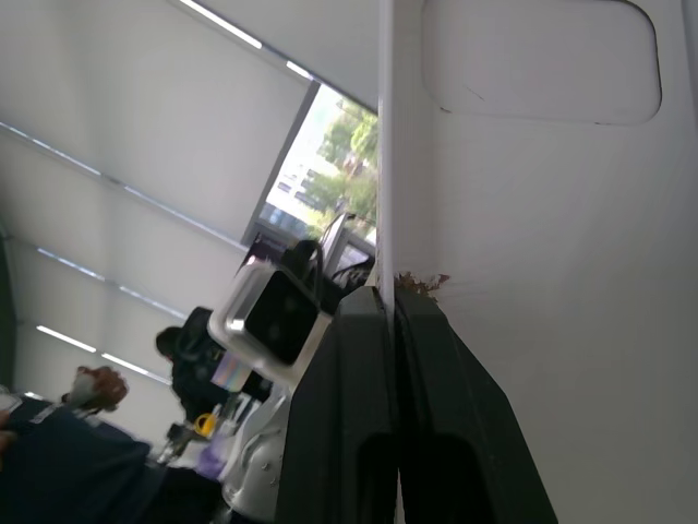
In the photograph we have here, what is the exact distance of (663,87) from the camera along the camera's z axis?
13.9 centimetres

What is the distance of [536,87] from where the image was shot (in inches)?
5.29

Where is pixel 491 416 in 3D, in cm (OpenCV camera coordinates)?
(2.2, 2.3, 6.3)

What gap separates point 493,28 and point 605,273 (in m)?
0.083

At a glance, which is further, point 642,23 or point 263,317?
point 263,317

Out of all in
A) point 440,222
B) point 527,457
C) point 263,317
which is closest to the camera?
point 527,457

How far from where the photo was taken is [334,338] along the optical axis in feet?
0.243

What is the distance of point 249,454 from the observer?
298mm

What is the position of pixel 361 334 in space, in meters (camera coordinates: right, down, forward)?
(0.003, 0.013, 0.074)

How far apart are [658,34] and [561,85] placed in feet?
0.139

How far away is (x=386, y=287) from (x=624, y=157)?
0.096 meters

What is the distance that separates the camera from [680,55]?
0.142 m

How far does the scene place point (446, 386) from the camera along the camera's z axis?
0.215ft

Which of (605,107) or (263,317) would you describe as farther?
(263,317)

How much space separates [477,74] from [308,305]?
0.146 m

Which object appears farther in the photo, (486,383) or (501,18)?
(501,18)

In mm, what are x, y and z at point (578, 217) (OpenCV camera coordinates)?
(69, -13, 125)

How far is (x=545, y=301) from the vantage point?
4.61 inches

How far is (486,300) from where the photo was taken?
116mm

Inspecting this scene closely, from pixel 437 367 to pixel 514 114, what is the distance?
96mm

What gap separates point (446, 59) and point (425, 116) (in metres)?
0.022

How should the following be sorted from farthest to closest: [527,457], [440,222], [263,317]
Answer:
1. [263,317]
2. [440,222]
3. [527,457]

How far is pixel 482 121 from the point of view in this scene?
0.129 m
